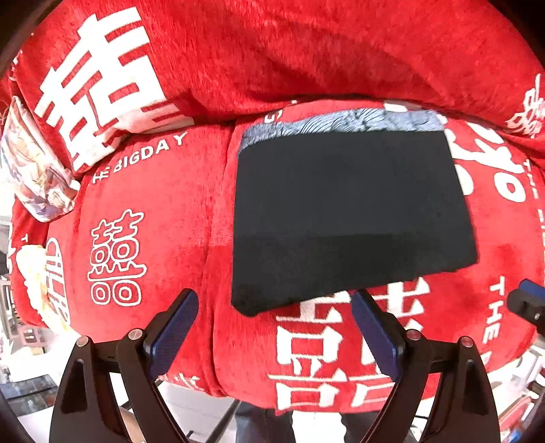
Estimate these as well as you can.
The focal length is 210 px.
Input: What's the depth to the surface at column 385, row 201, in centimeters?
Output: Approx. 18.5 centimeters.
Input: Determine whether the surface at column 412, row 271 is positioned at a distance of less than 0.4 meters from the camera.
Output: Yes.
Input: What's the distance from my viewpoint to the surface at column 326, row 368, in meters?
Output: Approx. 0.226 meters.
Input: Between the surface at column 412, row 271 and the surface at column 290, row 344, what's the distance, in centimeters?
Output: Approx. 16.8 centimeters.
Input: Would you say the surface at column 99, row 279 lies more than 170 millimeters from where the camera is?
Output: Yes.
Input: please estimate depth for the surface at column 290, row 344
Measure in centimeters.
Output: Approx. 23.9 centimeters.
